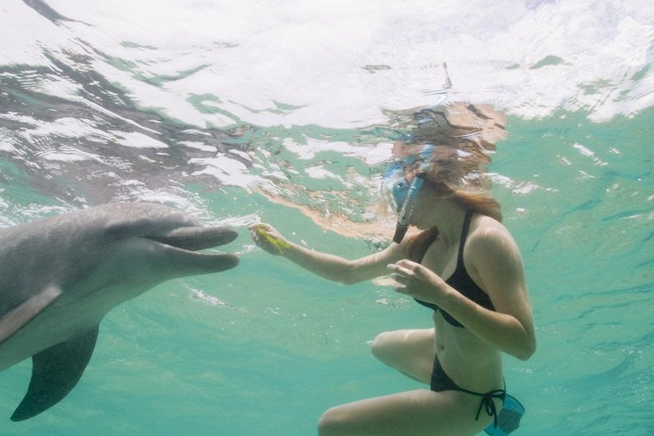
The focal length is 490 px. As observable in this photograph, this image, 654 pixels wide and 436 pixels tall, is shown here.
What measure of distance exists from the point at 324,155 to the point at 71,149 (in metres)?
4.73

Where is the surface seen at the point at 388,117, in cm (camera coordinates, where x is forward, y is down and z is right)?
(764, -156, 94)

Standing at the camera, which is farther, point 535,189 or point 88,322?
point 535,189

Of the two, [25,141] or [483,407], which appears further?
[25,141]

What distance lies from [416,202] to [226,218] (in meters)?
7.80

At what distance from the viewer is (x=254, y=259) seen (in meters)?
13.3

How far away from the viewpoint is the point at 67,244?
388cm

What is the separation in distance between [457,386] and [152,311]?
46.9 ft

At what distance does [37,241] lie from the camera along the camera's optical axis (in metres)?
3.90

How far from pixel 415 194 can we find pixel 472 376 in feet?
4.99

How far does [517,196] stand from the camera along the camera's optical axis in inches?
405

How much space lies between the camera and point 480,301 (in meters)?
3.61

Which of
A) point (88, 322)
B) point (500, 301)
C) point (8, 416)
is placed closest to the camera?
point (500, 301)

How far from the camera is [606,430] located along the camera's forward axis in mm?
26017

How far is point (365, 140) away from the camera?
27.3ft

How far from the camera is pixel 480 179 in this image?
28.9 feet

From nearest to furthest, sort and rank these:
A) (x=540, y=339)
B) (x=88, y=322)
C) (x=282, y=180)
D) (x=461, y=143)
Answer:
1. (x=88, y=322)
2. (x=461, y=143)
3. (x=282, y=180)
4. (x=540, y=339)

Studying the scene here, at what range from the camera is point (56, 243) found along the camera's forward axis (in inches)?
153

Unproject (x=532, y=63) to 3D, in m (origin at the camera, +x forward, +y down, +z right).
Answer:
(6.88, -2.11, 2.80)

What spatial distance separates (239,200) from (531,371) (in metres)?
15.3

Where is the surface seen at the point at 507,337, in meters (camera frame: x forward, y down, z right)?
(3.19, 0.76, 1.14)

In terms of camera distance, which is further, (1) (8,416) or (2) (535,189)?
(1) (8,416)

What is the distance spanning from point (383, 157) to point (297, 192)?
2288 mm
